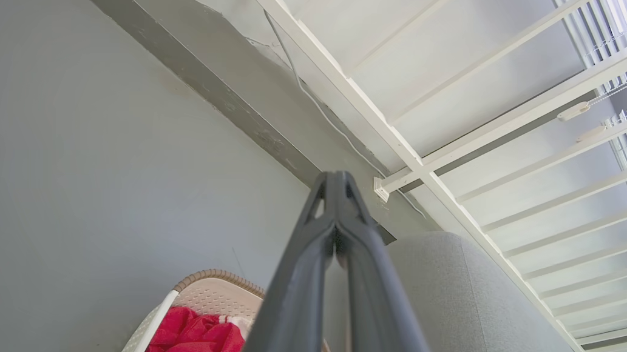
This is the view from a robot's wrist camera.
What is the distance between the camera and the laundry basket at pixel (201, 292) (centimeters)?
42.3

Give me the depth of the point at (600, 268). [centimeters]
111.5

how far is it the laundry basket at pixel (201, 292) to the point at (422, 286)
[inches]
16.6

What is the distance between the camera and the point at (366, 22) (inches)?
34.8

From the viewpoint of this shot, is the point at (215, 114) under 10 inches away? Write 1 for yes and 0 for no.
0

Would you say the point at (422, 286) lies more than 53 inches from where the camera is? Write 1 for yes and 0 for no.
0

